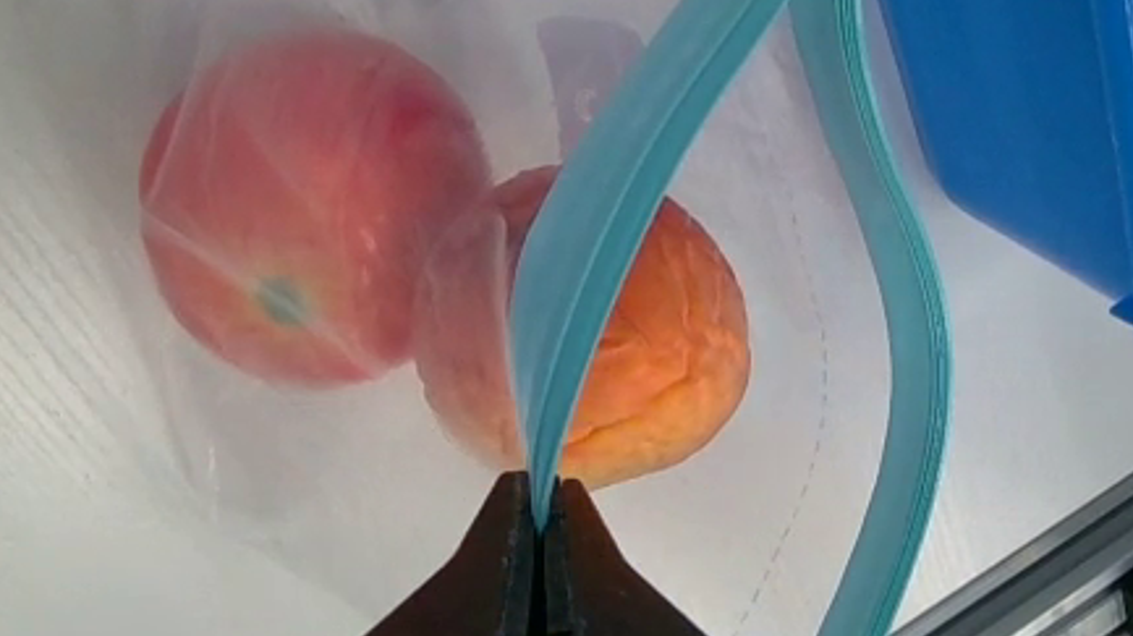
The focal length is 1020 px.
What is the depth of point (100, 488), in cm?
29.1
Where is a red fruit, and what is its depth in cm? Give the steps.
Pixel: (304, 176)
Edges: (227, 359), (377, 39)
Span in the image = √((377 - 227)² + (359 - 39)²) = 353 px
Actual span ≈ 7.9 cm
Distance from the camera = focal length × actual span / span in the image = 1020 × 7.9 / 353 = 22.8 cm
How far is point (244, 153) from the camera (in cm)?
21.3
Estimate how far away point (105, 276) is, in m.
0.27
